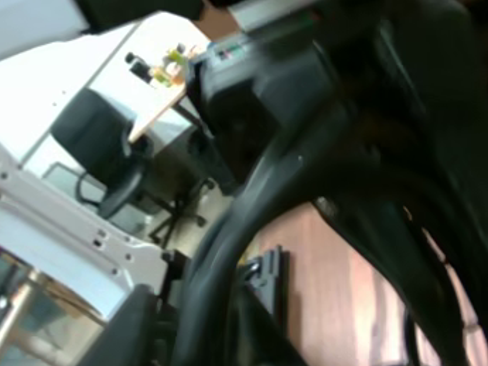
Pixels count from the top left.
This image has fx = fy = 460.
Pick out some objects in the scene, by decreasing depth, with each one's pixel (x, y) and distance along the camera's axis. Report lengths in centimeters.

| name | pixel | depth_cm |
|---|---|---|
| black office chair | [95, 132] | 276.6 |
| black bottle | [139, 67] | 246.0 |

